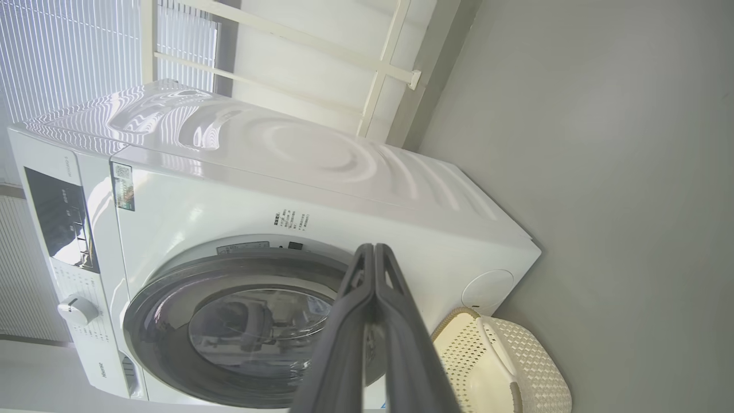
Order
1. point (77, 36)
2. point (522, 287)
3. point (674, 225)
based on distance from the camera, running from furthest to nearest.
point (77, 36) → point (522, 287) → point (674, 225)

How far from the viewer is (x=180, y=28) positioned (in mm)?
1090

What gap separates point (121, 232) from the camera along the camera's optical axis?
0.388m

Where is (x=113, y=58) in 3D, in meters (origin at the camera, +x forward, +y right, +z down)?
(1.161, -1.076, -0.739)

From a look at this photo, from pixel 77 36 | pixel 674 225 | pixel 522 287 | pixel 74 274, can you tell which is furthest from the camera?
pixel 77 36

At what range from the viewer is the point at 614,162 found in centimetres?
45.2

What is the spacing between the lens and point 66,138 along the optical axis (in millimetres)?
338

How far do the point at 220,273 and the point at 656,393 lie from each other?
600mm

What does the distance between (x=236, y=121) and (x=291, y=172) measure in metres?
0.227

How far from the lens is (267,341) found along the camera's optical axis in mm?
591

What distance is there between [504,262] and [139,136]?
2.072 ft

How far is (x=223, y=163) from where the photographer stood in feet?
1.357

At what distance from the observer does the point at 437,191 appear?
0.626 meters

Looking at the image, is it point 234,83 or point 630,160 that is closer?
point 630,160

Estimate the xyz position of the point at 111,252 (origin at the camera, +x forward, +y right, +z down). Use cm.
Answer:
(40.5, -37.0, 3.4)

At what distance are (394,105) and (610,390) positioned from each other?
49.98 inches

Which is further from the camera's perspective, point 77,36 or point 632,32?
point 77,36

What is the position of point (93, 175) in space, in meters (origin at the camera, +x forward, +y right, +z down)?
(0.343, -0.340, -0.068)

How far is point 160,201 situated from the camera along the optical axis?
37.1cm

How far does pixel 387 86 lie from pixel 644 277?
46.84 inches

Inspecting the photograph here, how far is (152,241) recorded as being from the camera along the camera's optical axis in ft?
1.317

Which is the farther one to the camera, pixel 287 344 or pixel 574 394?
pixel 287 344

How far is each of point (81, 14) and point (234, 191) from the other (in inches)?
57.08
